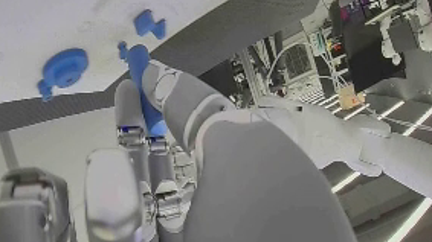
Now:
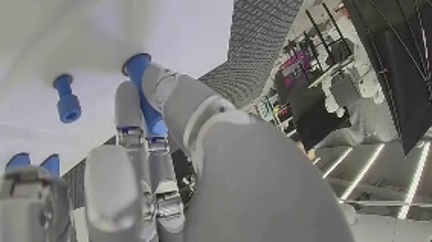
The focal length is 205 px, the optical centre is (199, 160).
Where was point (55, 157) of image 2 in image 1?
[162, 19]
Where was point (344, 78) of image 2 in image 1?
[403, 23]
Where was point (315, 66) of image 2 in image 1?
[374, 3]
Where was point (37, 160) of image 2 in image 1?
[150, 18]
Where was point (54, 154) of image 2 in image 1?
[161, 17]
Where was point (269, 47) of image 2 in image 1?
out of view
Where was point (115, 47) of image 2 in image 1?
out of view
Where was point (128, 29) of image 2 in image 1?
out of view
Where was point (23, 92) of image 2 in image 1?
out of view
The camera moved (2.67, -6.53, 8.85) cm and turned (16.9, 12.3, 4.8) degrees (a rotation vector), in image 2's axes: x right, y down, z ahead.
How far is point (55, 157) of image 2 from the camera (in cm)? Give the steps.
Same point in image 1: (162, 19)
Lens distortion: too large to triangulate
Depth by eye: about 17.0 cm
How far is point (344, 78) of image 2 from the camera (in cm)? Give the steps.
Same point in image 1: (403, 23)
Lens distortion: too large to triangulate
Depth by eye: about 186.7 cm
